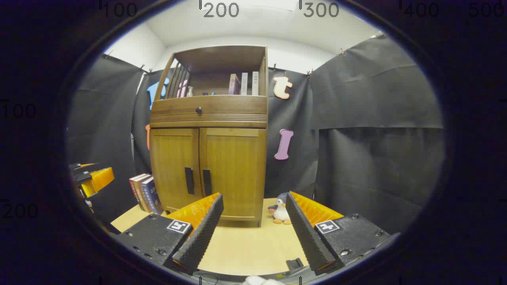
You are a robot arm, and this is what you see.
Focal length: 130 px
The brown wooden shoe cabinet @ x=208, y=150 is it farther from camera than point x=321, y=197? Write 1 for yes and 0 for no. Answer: 0
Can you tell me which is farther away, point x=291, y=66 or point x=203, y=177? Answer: point x=291, y=66
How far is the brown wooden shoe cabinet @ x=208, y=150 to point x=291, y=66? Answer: 52.8 in
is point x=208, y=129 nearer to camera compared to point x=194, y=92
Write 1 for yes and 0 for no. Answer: 1
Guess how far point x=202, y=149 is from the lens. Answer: 19.4 in
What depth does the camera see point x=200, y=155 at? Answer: 19.4 in
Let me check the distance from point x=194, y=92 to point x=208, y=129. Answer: 22.6 in
